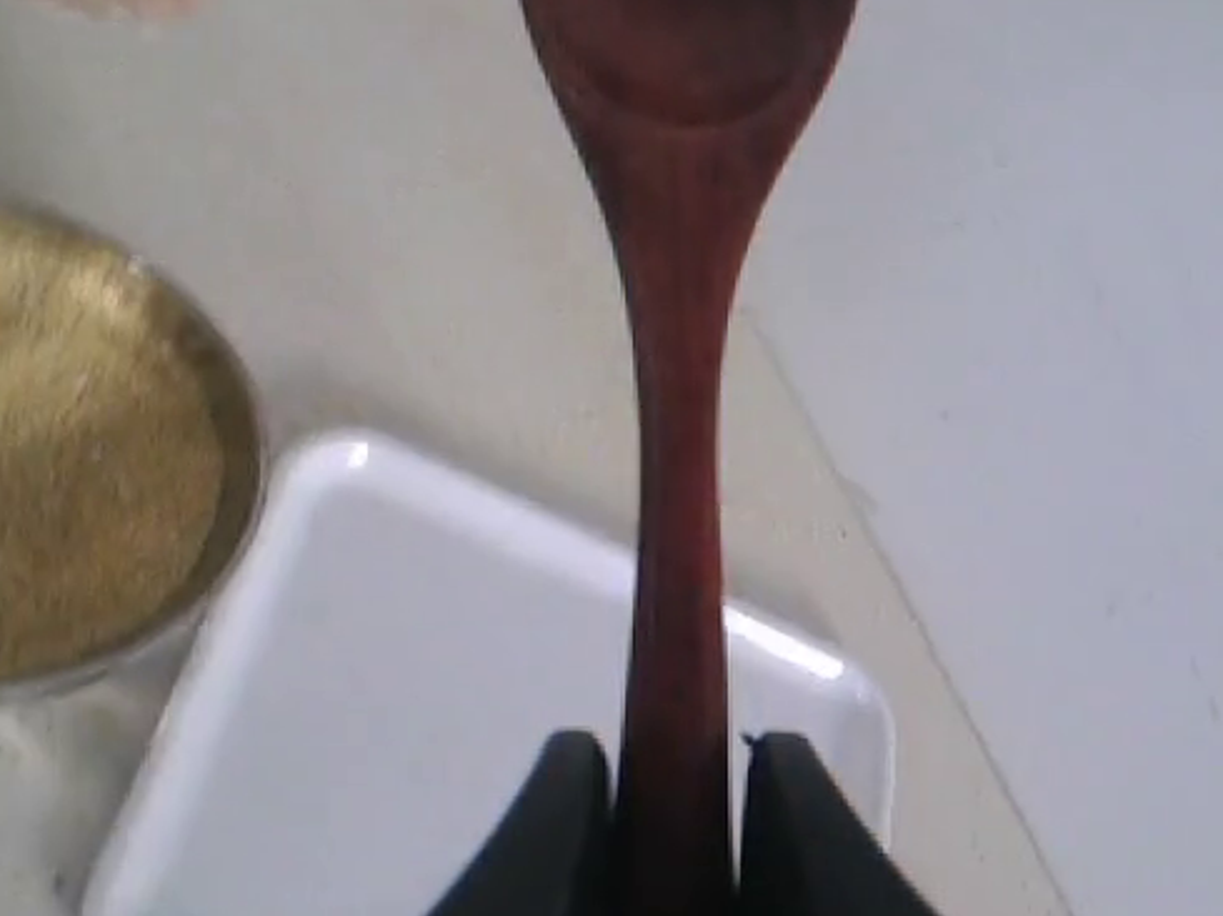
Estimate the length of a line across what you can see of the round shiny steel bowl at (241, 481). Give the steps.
Actual size: about 12.4 cm
Edges: (75, 223), (75, 676)
Apparent size = 676 - 223 = 453 px
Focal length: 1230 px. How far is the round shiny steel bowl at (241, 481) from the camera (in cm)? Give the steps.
Distance = focal length * actual size / apparent size = 1230 * 12.4 / 453 = 33.7 cm
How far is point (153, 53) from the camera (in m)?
0.447
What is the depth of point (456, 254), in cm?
48.6
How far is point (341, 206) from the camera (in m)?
0.465
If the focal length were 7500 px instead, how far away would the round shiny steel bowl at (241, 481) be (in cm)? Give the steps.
Distance = focal length * actual size / apparent size = 7500 * 12.4 / 453 = 205.3 cm
